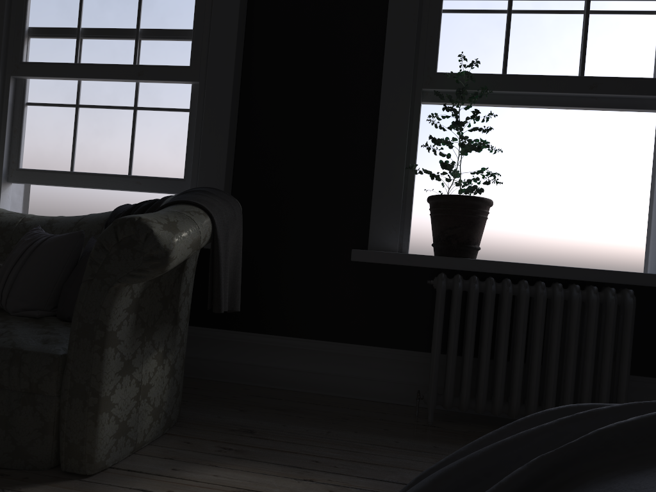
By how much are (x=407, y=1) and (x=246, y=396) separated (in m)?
2.52

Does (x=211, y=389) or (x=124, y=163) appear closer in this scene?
(x=211, y=389)

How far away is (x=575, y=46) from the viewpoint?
326 centimetres

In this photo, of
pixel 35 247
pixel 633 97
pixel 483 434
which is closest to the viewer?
pixel 35 247

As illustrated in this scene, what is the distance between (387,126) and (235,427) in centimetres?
190

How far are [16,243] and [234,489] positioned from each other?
80.1 inches

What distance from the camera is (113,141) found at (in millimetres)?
3814

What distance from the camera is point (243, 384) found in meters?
3.61

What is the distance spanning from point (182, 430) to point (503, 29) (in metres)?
2.82

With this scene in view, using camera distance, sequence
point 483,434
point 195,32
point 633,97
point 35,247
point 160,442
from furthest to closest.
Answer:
point 195,32 → point 633,97 → point 483,434 → point 35,247 → point 160,442

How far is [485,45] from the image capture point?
3345 mm

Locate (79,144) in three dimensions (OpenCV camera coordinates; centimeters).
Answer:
(-169, -77, 386)

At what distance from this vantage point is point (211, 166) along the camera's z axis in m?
3.57

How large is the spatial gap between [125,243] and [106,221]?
1.21 meters

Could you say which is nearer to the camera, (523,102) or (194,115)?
(523,102)

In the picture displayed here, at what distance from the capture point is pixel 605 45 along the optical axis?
10.6 ft

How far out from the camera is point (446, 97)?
3208 mm

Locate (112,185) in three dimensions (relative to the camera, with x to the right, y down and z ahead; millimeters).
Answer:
(-1434, -478, 3779)

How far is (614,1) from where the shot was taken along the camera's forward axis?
3.22m

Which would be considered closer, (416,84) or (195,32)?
(416,84)

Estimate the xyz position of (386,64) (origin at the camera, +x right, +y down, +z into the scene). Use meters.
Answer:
(0.35, -1.15, 3.39)

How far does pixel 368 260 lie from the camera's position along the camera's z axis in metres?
3.23

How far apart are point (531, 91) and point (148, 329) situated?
247 centimetres
